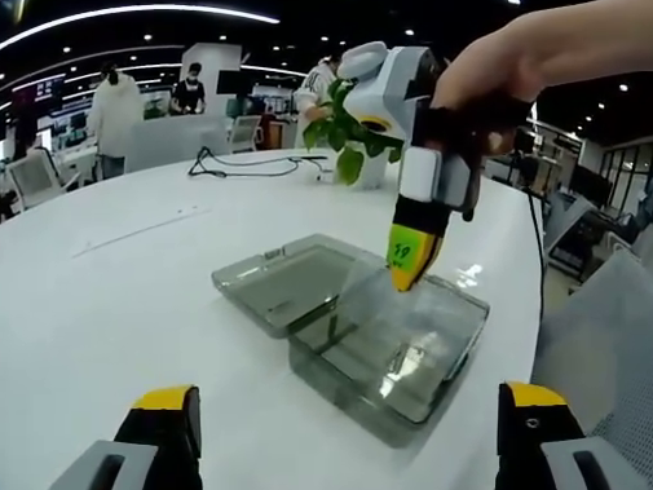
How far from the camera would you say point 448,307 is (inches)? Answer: Approximately 10.0 in.
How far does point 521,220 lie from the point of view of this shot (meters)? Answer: About 0.743 m from the camera.
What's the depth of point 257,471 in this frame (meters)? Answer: 0.123 m.
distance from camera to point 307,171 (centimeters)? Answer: Somewhere near 86.7 cm.
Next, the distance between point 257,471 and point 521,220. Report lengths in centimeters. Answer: It's about 96.2 cm.
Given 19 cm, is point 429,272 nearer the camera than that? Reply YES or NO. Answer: NO.
